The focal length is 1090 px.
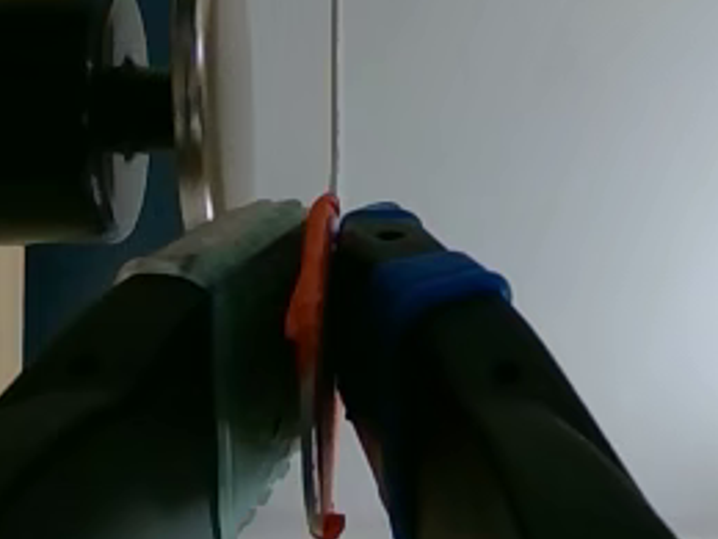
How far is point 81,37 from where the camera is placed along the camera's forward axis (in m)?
0.13

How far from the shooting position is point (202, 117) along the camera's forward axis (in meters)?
0.13

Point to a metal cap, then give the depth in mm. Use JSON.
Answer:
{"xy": [208, 81], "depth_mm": 131}

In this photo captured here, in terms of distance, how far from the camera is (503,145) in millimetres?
1376

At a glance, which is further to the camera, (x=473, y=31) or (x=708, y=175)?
(x=708, y=175)

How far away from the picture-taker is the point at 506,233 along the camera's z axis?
153.9 cm

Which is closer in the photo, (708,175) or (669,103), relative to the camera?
(669,103)

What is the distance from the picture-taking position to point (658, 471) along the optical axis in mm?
2235

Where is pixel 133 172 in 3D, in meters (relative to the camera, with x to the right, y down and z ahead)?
(-0.029, -0.013, 0.142)

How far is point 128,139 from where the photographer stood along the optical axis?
0.14m

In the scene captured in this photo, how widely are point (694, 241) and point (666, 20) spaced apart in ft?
1.48

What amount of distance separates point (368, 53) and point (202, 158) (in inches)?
44.89

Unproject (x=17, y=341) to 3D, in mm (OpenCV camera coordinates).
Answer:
(-166, 35, 543)

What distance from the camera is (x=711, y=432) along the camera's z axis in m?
2.07

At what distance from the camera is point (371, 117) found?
4.404 ft

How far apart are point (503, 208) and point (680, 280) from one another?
1.102 feet

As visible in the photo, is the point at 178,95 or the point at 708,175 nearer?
the point at 178,95

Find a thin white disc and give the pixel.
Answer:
(335,23)

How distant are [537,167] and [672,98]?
0.20 metres
